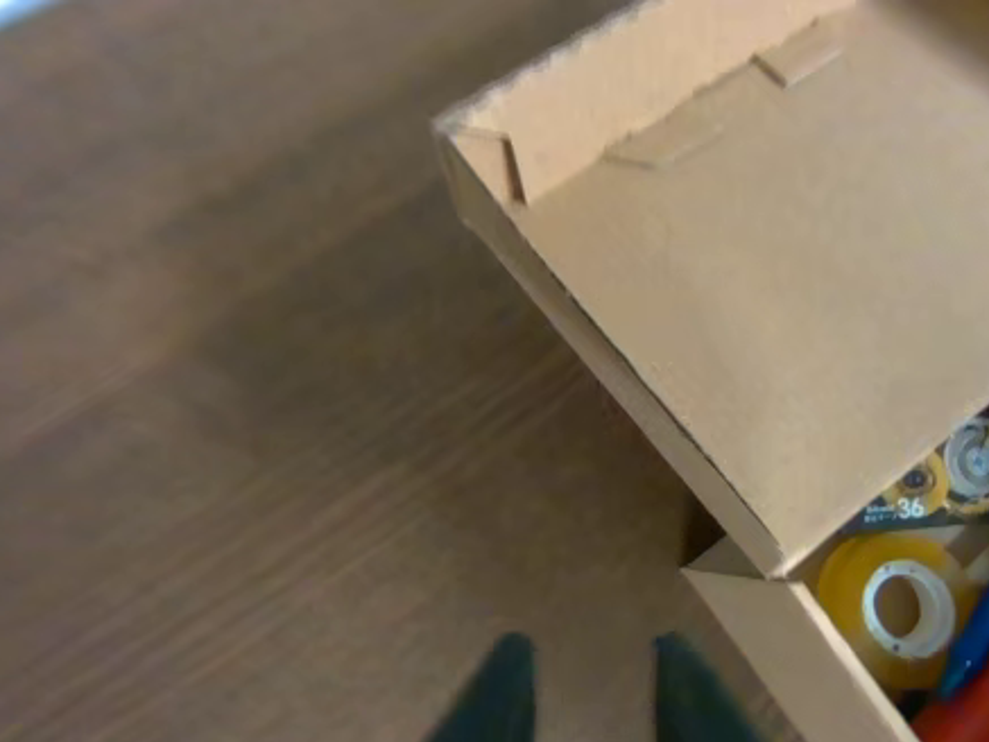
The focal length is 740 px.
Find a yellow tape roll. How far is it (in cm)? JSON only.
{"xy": [876, 562], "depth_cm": 26.9}
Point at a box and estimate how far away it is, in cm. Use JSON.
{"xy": [861, 216], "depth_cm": 22.0}
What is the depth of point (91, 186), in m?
0.272
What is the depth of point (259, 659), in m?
0.252
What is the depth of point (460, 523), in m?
0.269
